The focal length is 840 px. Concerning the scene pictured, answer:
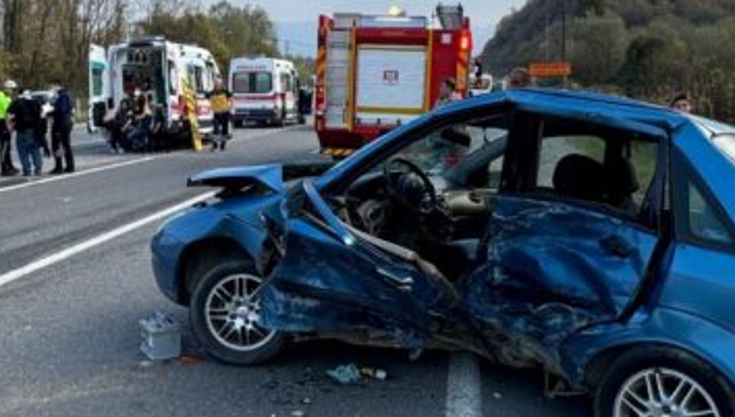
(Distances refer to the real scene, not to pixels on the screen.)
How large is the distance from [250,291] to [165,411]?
0.92 m

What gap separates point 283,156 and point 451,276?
46.8 feet

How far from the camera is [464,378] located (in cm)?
468

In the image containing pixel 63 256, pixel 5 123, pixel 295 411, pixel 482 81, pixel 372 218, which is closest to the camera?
pixel 295 411

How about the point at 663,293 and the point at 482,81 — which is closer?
the point at 663,293

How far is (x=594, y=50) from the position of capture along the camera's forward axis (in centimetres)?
6648

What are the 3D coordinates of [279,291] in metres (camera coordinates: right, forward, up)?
(-0.46, 4.37, -0.43)

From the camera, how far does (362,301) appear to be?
4.23 meters

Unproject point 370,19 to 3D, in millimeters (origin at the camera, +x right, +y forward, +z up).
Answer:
(41, 14247, 3225)

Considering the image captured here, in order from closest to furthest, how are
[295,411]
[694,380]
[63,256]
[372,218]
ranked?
[694,380] < [295,411] < [372,218] < [63,256]

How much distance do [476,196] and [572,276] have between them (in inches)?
70.2

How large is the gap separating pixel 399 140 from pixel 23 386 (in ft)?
7.82

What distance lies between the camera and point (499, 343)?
13.4 ft

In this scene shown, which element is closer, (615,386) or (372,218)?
(615,386)

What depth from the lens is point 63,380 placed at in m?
4.51

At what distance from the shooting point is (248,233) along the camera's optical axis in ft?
15.4

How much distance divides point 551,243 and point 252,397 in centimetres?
171

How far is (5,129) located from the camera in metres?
15.3

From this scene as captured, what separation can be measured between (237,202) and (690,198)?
8.29 feet

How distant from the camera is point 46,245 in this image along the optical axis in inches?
328

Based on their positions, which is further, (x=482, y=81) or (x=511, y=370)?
(x=482, y=81)

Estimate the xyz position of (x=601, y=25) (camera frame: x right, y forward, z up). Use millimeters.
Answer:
(18444, 67273, 14527)

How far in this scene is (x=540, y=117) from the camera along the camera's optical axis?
402 centimetres
